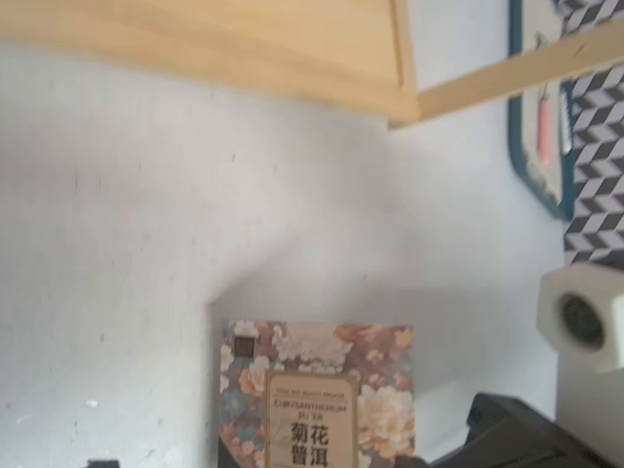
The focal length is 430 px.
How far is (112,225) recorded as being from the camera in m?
0.158

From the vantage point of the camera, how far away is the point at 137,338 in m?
0.164

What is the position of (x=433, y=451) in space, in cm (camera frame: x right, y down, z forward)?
(8.6, 15.2, 34.8)

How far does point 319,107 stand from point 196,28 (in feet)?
0.347

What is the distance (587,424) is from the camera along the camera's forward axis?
0.668 ft

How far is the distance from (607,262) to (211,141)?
167 millimetres

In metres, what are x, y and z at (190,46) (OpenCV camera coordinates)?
(-0.051, -0.073, 0.171)

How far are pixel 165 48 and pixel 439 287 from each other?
0.941 feet

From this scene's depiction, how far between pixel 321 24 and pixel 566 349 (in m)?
0.186

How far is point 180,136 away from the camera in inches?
7.32

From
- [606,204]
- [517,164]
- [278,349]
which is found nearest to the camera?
[278,349]

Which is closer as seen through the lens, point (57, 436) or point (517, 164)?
point (57, 436)

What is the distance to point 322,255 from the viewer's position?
26.0 cm

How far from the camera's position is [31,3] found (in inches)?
4.81

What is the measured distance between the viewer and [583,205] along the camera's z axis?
74.4cm

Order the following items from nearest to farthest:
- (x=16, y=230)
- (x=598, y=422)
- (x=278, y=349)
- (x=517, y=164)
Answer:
(x=16, y=230), (x=278, y=349), (x=598, y=422), (x=517, y=164)

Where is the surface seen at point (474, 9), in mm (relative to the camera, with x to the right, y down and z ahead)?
(165, -223, 490)

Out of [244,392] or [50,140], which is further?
[244,392]

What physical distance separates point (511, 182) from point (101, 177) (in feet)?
1.600

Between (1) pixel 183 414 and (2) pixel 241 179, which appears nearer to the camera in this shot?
(1) pixel 183 414

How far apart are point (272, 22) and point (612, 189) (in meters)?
0.679

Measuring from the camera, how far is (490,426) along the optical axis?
21.4 cm

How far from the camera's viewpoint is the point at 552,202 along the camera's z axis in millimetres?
603
